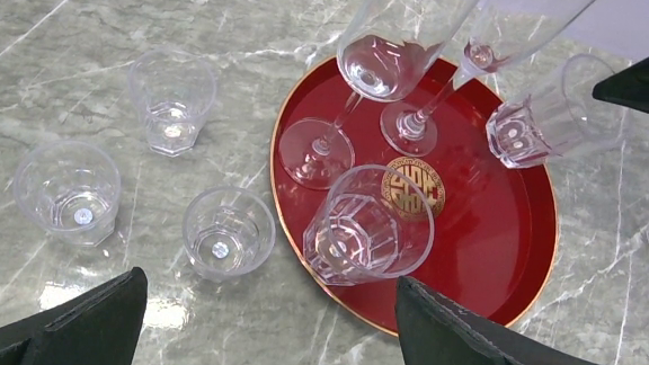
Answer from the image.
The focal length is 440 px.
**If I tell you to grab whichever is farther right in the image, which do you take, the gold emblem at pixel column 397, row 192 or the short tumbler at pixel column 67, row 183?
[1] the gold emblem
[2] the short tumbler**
1

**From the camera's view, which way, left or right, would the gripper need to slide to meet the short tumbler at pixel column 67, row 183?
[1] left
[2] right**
1

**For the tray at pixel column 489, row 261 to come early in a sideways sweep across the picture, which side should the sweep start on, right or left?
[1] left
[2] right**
2

